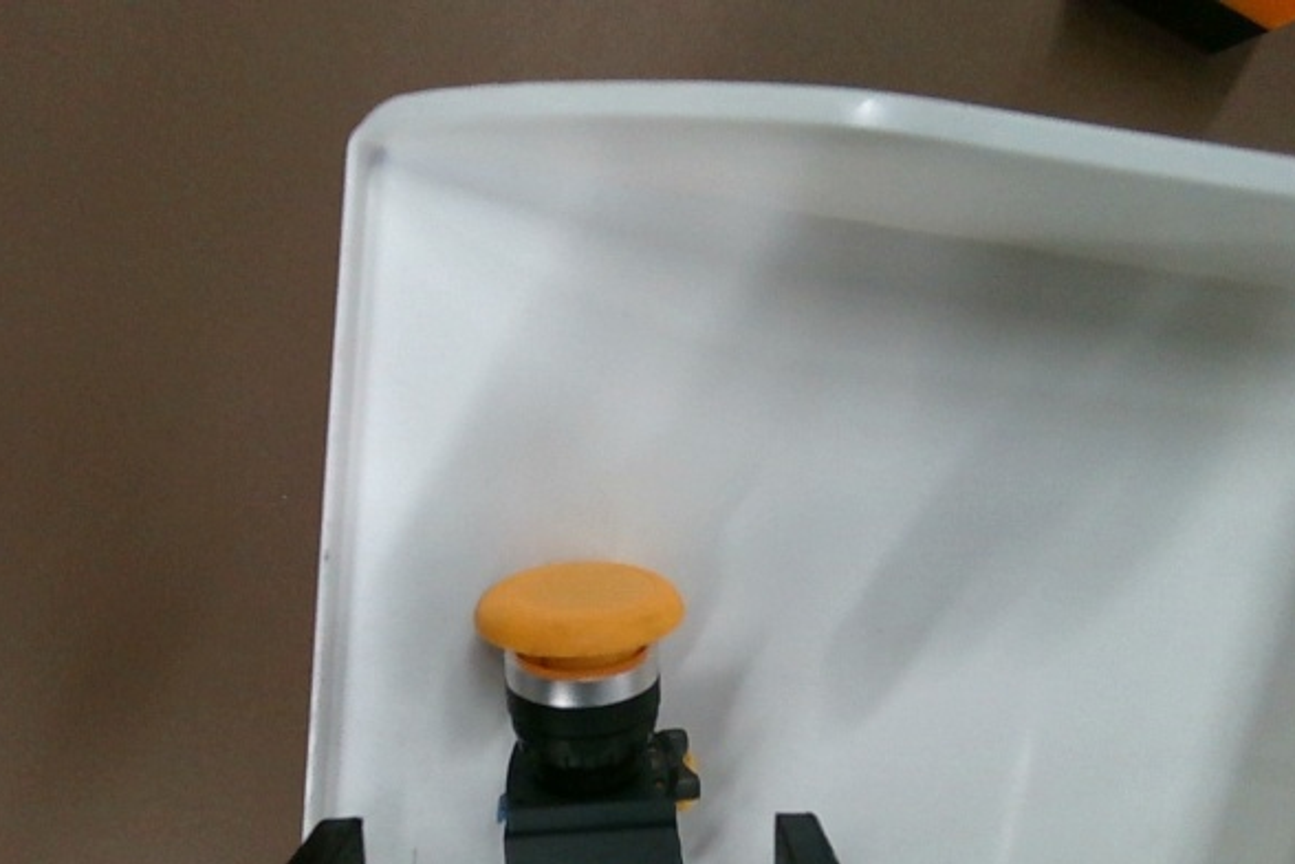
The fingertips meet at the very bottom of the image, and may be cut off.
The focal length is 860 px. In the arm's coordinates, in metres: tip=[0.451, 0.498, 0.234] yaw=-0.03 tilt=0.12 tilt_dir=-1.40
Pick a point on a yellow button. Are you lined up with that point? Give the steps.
Yellow button: pixel (578, 761)
Going straight down, the gripper lands at: (569, 842)
Offset right in the image ~ 0.001 m
Offset up in the image ~ 0.021 m
Image right, in the arm's axes = (cos(yaw), sin(yaw)) = (cos(-0.03), sin(-0.03)) = (1.000, -0.030)
Image up, in the arm's axes = (-sin(yaw), cos(yaw)) = (0.030, 1.000)
Move = offset right * image right + offset up * image up = 0.001 * (1.000, -0.030) + 0.021 * (0.030, 1.000) = (0.002, 0.021) m
New position = tip + move = (0.451, 0.498) + (0.002, 0.021) = (0.453, 0.519) m
Length of the move = sqrt(0.002**2 + 0.021**2) = 0.021 m
Lined up (within 0.02 m)? 0.021 >= 0.02, so no
